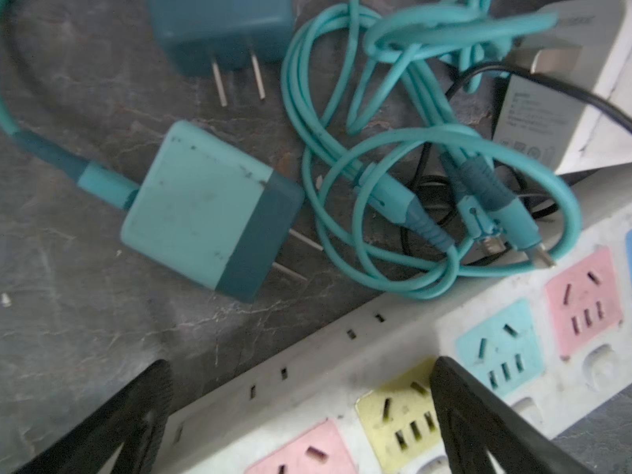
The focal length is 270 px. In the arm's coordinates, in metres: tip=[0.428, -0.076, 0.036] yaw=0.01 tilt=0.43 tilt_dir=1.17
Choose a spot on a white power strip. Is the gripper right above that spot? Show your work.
White power strip: at (313, 360)
Where the gripper would land: (300, 377)
Offset right in the image ≈ 0.006 m
Offset up in the image ≈ 0.002 m
Image right, in the arm's axes = (cos(yaw), sin(yaw)) = (cos(0.01), sin(0.01)) = (1.000, 0.010)
Image up, in the arm's axes = (-sin(yaw), cos(yaw)) = (-0.010, 1.000)
Move = offset right · image right + offset up · image up = 0.006 · (1.000, 0.010) + 0.002 · (-0.010, 1.000) = (0.006, 0.002) m
Target = tip + move = (0.428, -0.076) + (0.006, 0.002) = (0.434, -0.074) m
Length of the move = √(0.006² + 0.002²) = 0.006 m
Lined up (within 0.02 m)? 0.006 < 0.02, so yes
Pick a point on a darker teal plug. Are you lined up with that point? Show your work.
Darker teal plug: at (222, 32)
Where the gripper would land: (300, 377)
Offset right in the image ≈ -0.024 m
Offset up in the image ≈ 0.105 m
Image right, in the arm's axes = (cos(yaw), sin(yaw)) = (cos(0.01), sin(0.01)) = (1.000, 0.010)
Image up, in the arm's axes = (-sin(yaw), cos(yaw)) = (-0.010, 1.000)
Move = offset right · image right + offset up · image up = -0.024 · (1.000, 0.010) + 0.105 · (-0.010, 1.000) = (-0.025, 0.105) m
Target = tip + move = (0.428, -0.076) + (-0.025, 0.105) = (0.403, 0.029) m
Length of the move = √((-0.025)² + 0.105²) = 0.108 m
Lined up (within 0.02 m)? 0.108 ≥ 0.02, so no
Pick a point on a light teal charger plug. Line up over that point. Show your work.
Light teal charger plug: at (206, 210)
Where the gripper would land: (300, 377)
Offset right in the image ≈ -0.029 m
Offset up in the image ≈ 0.055 m
Image right, in the arm's axes = (cos(yaw), sin(yaw)) = (cos(0.01), sin(0.01)) = (1.000, 0.010)
Image up, in the arm's axes = (-sin(yaw), cos(yaw)) = (-0.010, 1.000)
Move = offset right · image right + offset up · image up = -0.029 · (1.000, 0.010) + 0.055 · (-0.010, 1.000) = (-0.030, 0.055) m
Target = tip + move = (0.428, -0.076) + (-0.030, 0.055) = (0.398, -0.021) m
Length of the move = √((-0.030)² + 0.055²) = 0.063 m
Lined up already (within 0.02 m)? 0.063 ≥ 0.02, so no
